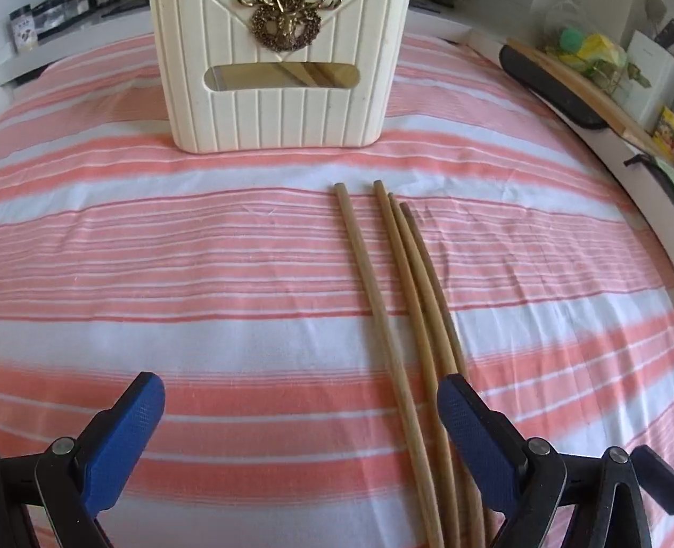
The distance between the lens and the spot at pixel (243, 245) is 16.7 cm.
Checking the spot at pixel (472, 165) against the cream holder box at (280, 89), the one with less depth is the cream holder box at (280, 89).
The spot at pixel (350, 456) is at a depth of 11.7 cm.
